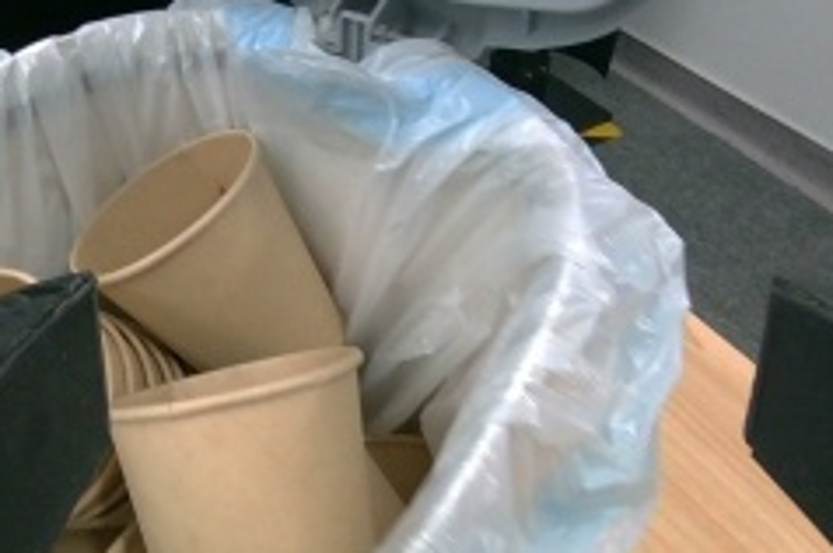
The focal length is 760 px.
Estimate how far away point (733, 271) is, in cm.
132.7
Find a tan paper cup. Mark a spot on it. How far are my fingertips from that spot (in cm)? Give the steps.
Where the fingertips would meet: pixel (418, 316), depth ~ 11.2 cm
Tan paper cup: pixel (194, 250), depth ~ 23.0 cm
Forward = object depth - fingertip depth = 23.0 - 11.2 = 11.8 cm
Right of the fingertips ~ -5.8 cm
Down from the fingertips ~ -1.1 cm
Straight-line distance = sqrt(forward**2 + right**2 + down**2) = sqrt(11.8**2 + (-5.8)**2 + (-1.1)**2) = 13.2 cm
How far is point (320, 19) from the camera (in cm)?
24.5
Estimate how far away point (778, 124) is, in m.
1.503
